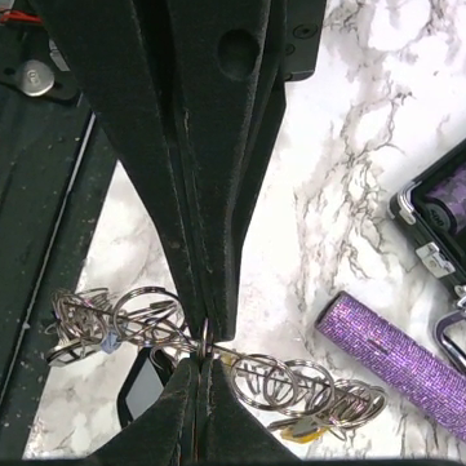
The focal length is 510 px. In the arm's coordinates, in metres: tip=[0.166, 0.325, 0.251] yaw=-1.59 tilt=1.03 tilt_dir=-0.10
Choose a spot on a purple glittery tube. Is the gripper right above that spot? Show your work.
Purple glittery tube: pixel (434, 386)
Spot straight below the gripper: (174, 378)
Error right in the picture ≈ 0.186 m
Error up in the picture ≈ -0.008 m
Picture right, in the arm's axes = (cos(yaw), sin(yaw)) = (cos(-1.59), sin(-1.59)) = (-0.019, -1.000)
Picture up, in the arm's axes = (-sin(yaw), cos(yaw)) = (1.000, -0.019)
Move = error right * picture right + error up * picture up = 0.186 * (-0.019, -1.000) + (-0.008) * (1.000, -0.019) = (-0.012, -0.186) m
Goal = tip + move = (0.166, 0.325) + (-0.012, -0.186) = (0.154, 0.139) m
Length of the move = sqrt((-0.012)^2 + (-0.186)^2) = 0.186 m
Lined up (within 0.02 m)? 0.186 >= 0.02, so no
